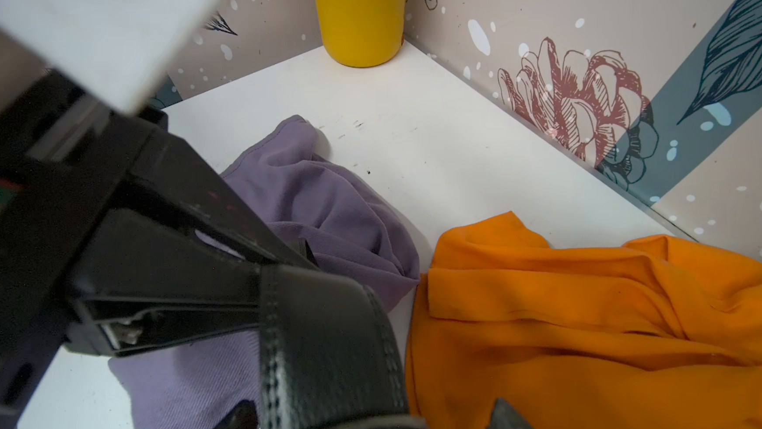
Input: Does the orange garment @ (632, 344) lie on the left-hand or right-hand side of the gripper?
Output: For the orange garment, it's right.
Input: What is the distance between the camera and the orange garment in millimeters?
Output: Around 254 mm.
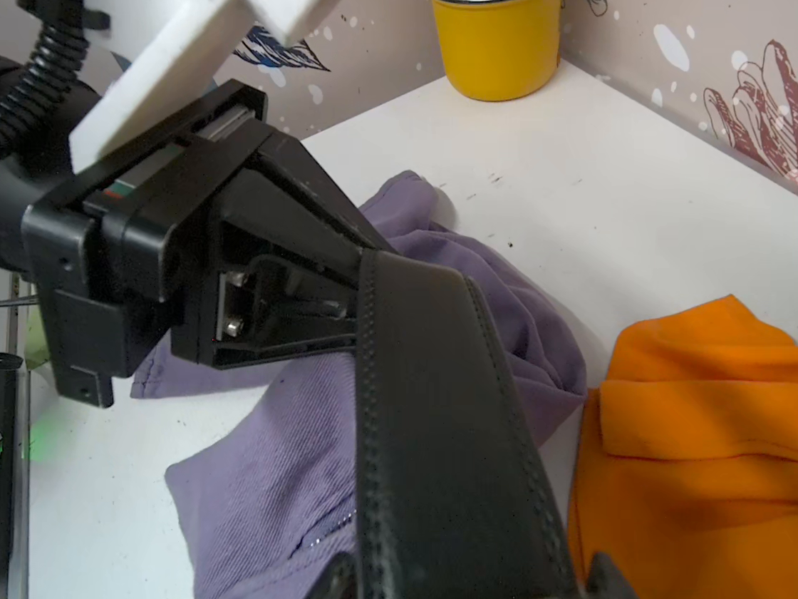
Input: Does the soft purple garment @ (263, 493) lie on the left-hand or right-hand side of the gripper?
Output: For the soft purple garment @ (263, 493), it's left.
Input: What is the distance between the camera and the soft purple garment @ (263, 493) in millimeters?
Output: Around 181 mm.
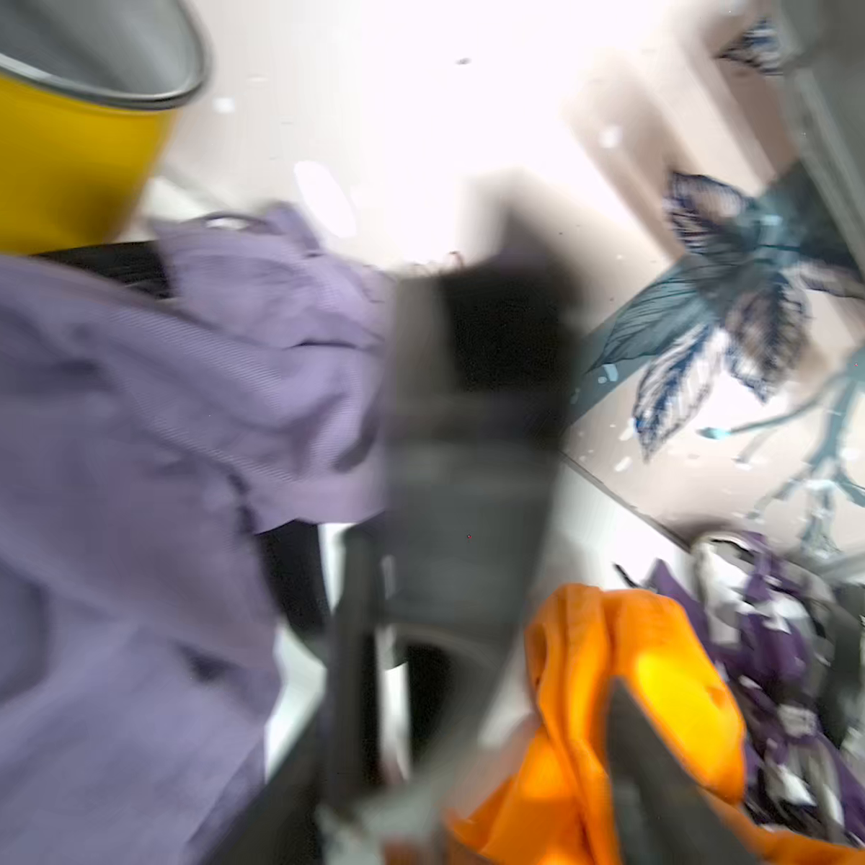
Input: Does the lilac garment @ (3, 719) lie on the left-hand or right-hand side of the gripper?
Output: For the lilac garment @ (3, 719), it's left.
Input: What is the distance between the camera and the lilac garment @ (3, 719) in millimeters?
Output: Around 167 mm.
